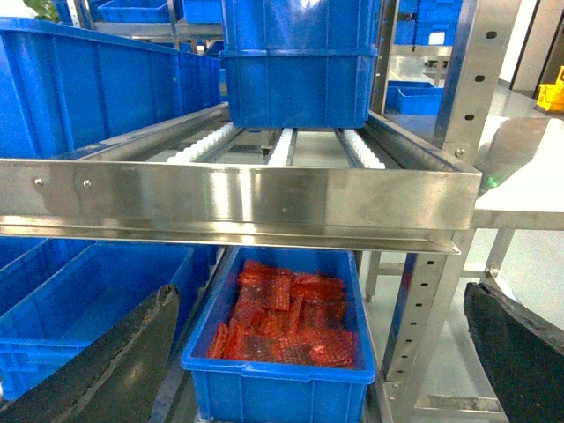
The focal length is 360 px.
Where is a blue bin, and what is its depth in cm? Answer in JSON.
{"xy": [235, 391], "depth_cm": 65.5}
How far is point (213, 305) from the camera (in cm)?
78.5
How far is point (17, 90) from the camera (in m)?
0.41
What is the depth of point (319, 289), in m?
0.96
